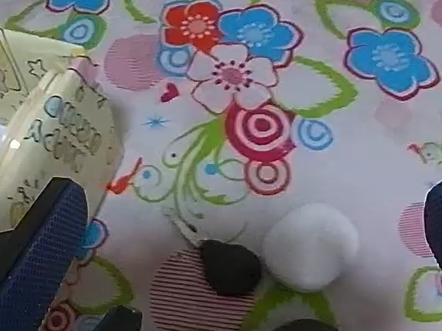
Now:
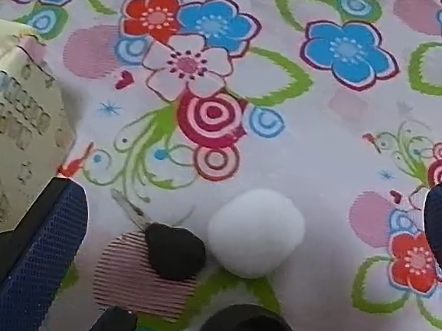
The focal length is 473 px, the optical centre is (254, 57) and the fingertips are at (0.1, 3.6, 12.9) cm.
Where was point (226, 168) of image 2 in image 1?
[277, 182]
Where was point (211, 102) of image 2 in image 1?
[258, 114]
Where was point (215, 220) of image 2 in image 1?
[270, 235]
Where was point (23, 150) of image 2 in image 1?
[77, 173]
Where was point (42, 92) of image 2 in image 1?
[94, 112]
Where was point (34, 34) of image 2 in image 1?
[85, 54]
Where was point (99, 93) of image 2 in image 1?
[145, 106]
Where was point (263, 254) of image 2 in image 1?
[318, 268]
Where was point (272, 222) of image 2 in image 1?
[326, 235]
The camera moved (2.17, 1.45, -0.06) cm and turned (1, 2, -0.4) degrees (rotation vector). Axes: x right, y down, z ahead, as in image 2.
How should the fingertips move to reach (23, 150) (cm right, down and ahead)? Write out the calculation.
Match in image 1: (77, 173)
Lens distortion: too large to triangulate
Depth by eye: about 22.7 cm
Right of the camera: about -12.3 cm
Down from the camera: about 5.0 cm
From the fingertips = (right, down, depth) - fingertips = (-12.3, 5.0, 22.7) - (0.1, 3.6, 12.9) = (-12.4, 1.4, 9.8) cm
Between the fingers? no
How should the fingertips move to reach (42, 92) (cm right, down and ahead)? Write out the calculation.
Match in image 1: (94, 112)
Lens distortion: too large to triangulate
Depth by eye: about 24.1 cm
Right of the camera: about -11.6 cm
Down from the camera: about 1.9 cm
From the fingertips = (right, down, depth) - fingertips = (-11.6, 1.9, 24.1) - (0.1, 3.6, 12.9) = (-11.7, -1.7, 11.2) cm
Between the fingers? no
